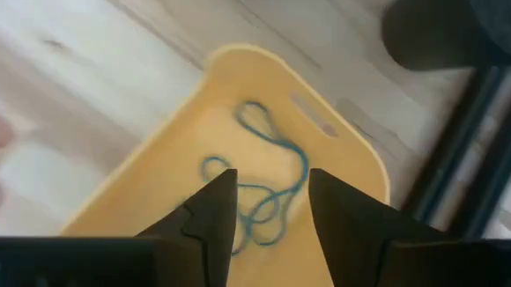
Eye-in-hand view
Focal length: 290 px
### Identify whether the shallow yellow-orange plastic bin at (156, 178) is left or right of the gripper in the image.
left

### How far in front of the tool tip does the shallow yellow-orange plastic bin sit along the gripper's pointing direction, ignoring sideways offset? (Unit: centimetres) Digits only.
10.3

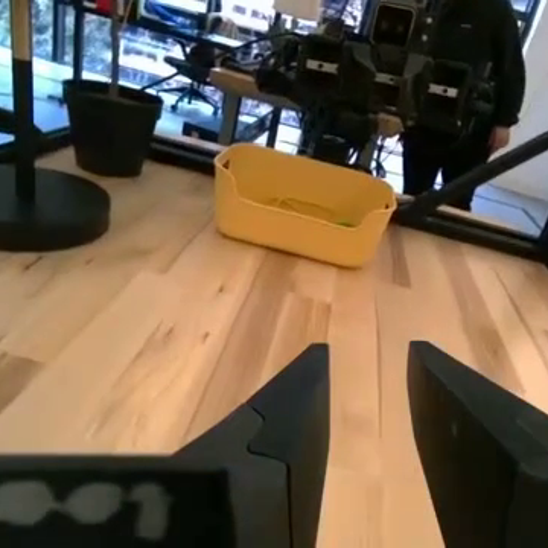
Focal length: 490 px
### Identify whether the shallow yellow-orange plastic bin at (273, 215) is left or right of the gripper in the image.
left

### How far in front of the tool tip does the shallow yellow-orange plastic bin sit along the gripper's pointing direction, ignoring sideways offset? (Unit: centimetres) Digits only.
42.7

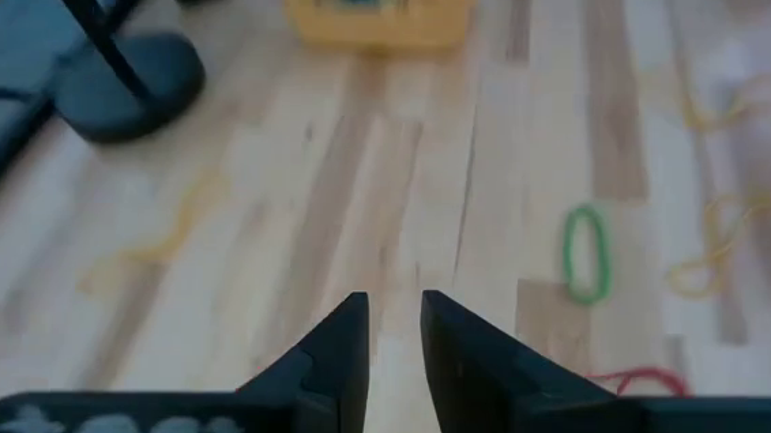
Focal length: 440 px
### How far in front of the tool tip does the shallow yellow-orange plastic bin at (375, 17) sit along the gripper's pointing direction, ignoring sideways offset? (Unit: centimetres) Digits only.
35.8

